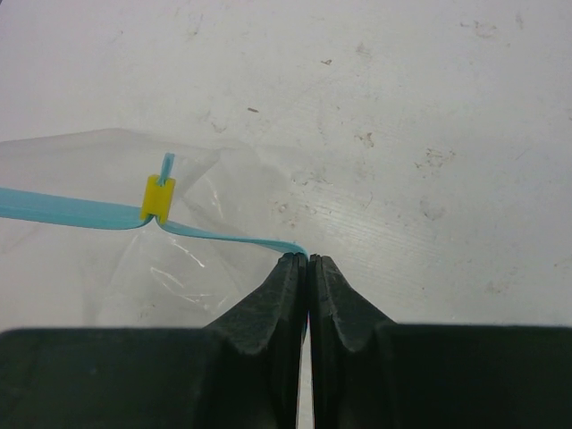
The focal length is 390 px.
depth at the spot at pixel x=511, y=269 = 32.2 cm.
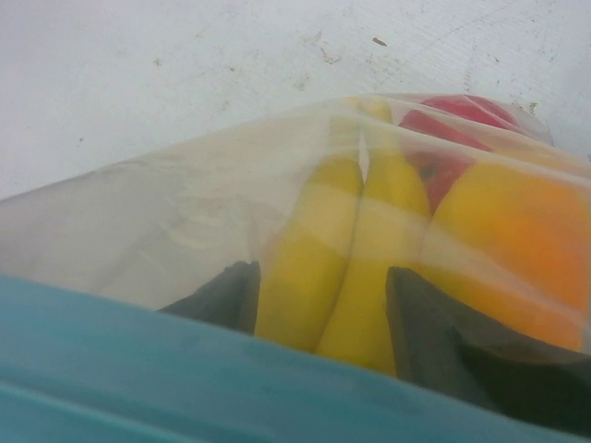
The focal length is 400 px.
depth at the spot at pixel x=128, y=29 = 37.3 cm.
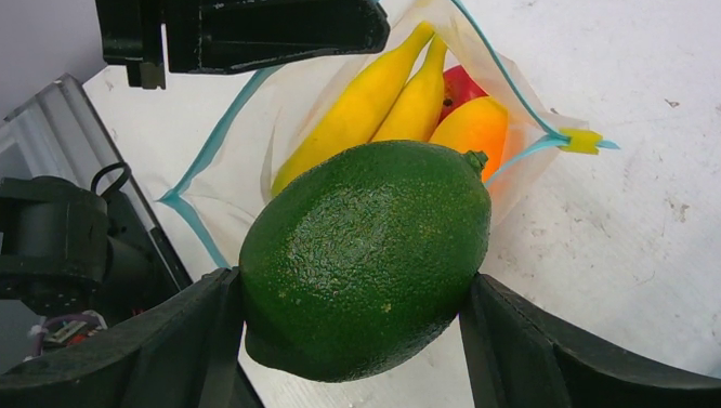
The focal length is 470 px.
depth at the spot at pixel x=536, y=358 = 8.6 cm.
